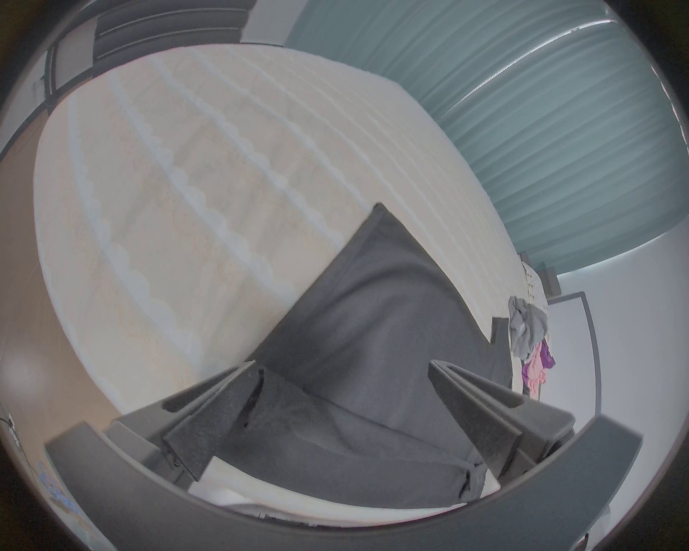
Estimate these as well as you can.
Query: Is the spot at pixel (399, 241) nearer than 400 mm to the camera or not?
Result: Yes
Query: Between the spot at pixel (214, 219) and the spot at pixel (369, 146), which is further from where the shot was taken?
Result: spot at pixel (369, 146)
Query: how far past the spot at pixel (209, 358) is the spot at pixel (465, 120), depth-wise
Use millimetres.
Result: 824
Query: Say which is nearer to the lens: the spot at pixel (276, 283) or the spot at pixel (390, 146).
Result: spot at pixel (276, 283)
